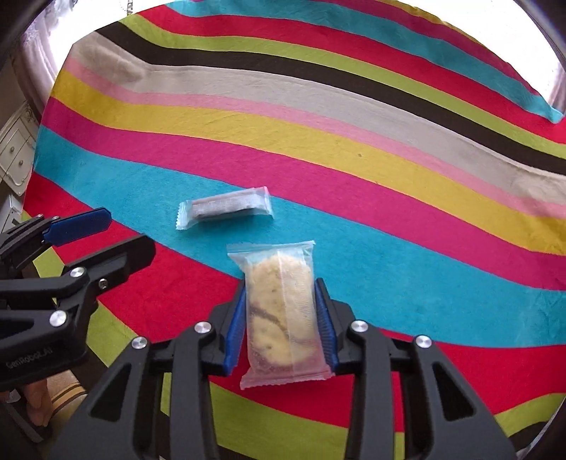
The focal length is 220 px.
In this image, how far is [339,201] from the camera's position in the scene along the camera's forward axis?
15.1 cm

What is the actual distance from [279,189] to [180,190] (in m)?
0.080

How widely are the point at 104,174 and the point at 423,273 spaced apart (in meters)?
0.315

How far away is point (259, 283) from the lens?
105mm

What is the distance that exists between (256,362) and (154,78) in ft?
1.206

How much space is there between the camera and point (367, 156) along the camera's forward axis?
17.2 cm

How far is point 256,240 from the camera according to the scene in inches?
5.48

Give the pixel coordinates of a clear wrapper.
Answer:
[225, 208]

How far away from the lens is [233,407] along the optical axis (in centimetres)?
9.2

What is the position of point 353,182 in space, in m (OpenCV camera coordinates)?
(0.055, -0.039, 0.159)

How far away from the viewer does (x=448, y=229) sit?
140 millimetres

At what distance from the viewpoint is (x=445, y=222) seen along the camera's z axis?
14.3 centimetres

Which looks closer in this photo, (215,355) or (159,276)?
(215,355)

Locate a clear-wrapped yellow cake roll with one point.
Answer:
[281,311]

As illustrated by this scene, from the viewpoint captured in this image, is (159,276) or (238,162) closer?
(159,276)

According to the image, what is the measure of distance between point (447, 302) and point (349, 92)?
0.237 m

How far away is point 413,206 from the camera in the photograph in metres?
0.149

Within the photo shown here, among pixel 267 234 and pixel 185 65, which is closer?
pixel 267 234

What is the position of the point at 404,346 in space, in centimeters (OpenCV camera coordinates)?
(4.6, 4.3, 6.5)

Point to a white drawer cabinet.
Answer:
[14,156]
